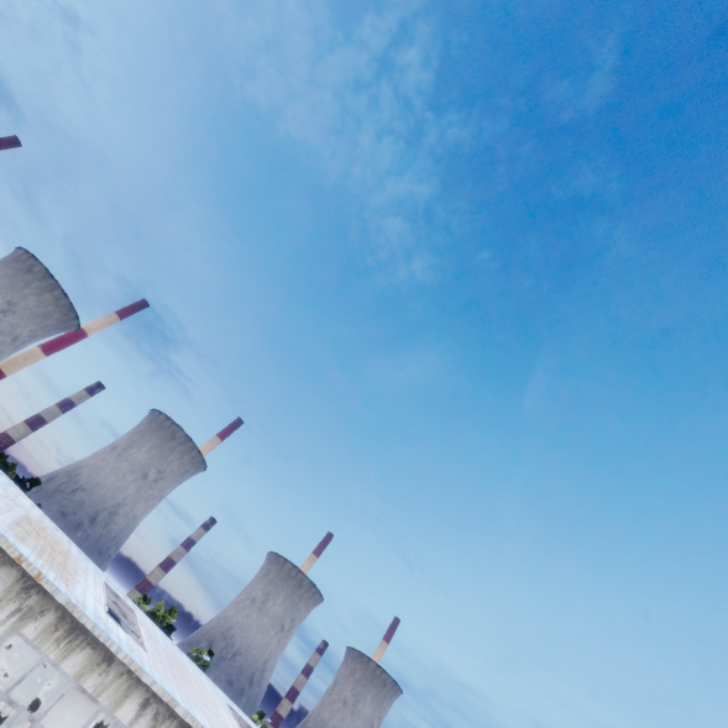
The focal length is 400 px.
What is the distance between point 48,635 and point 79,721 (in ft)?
60.6

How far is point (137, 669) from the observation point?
442 inches

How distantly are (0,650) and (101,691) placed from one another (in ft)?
54.3

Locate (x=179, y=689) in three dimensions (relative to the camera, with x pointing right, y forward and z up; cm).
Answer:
(-610, 1295, -1085)

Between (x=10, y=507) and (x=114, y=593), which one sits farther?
(x=114, y=593)

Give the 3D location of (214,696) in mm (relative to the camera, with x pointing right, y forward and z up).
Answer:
(-6438, 16804, -14443)

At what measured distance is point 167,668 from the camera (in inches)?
545

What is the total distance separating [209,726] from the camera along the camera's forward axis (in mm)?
12365

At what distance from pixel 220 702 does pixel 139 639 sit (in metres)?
5.78

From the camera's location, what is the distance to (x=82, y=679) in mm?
10790

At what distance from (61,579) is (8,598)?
4.41 feet

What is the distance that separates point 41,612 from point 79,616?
3.12ft

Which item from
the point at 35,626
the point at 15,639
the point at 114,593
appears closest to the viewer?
the point at 35,626

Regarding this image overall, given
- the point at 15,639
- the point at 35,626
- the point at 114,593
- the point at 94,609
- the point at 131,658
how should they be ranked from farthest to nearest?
the point at 15,639 → the point at 114,593 → the point at 94,609 → the point at 131,658 → the point at 35,626

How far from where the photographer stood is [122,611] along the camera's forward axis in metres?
16.5

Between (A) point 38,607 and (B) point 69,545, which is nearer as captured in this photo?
(A) point 38,607

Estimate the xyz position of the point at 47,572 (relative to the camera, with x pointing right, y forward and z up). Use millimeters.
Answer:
(-8777, 11037, -5852)

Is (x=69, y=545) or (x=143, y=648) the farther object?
(x=69, y=545)

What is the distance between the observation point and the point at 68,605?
1076 centimetres

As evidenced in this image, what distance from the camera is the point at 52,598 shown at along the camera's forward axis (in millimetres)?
10892

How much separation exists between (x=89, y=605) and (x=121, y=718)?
323 centimetres

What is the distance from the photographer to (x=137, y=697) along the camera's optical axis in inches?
448

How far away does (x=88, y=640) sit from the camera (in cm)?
1108
